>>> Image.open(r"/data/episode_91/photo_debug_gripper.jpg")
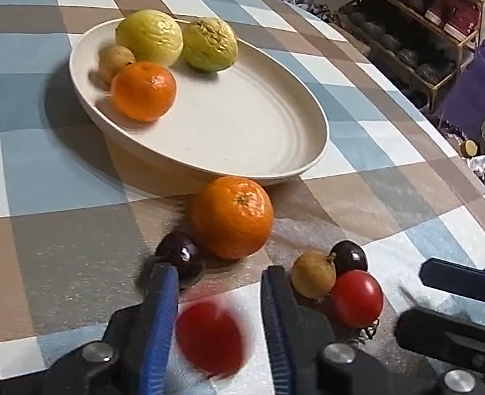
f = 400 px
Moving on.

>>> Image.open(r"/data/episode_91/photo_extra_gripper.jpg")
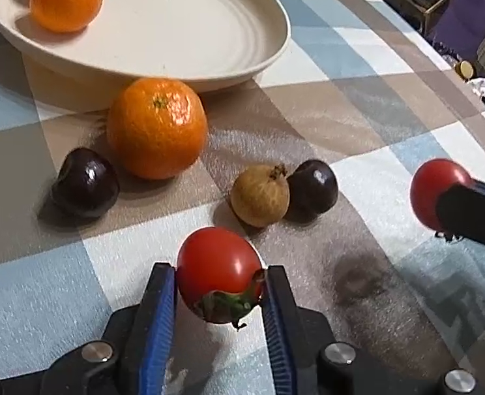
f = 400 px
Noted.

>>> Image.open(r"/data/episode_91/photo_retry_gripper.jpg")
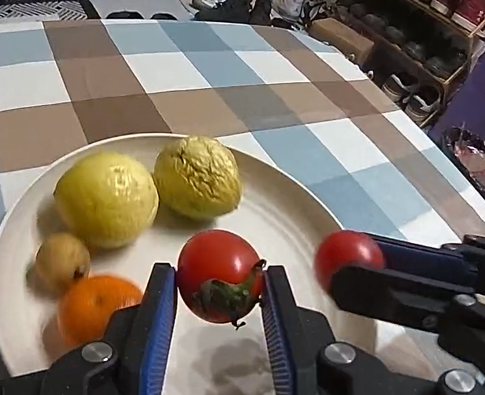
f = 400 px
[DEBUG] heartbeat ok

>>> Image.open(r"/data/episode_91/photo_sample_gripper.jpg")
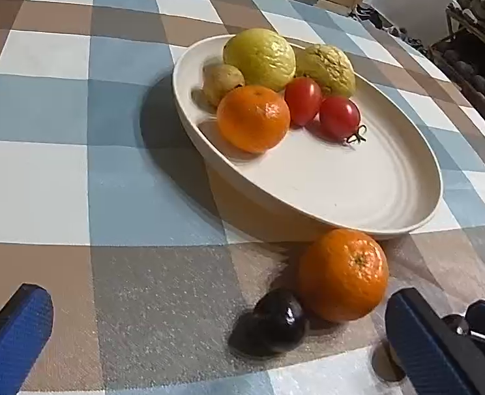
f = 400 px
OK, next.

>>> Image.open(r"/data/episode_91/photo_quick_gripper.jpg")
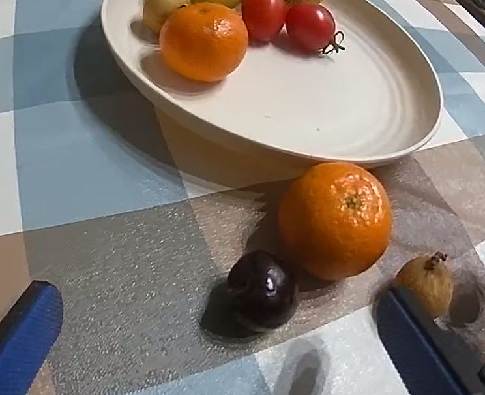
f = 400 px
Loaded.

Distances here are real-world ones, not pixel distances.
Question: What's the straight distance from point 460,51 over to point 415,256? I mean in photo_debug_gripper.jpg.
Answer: Approx. 148.2 centimetres.

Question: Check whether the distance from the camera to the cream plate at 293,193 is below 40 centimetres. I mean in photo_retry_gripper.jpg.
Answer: Yes.

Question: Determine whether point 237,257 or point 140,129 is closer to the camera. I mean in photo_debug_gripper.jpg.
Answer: Point 237,257.

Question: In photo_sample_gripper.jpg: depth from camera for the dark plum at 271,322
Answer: Approx. 15.1 centimetres.

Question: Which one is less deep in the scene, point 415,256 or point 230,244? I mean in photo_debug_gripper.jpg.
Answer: Point 230,244.

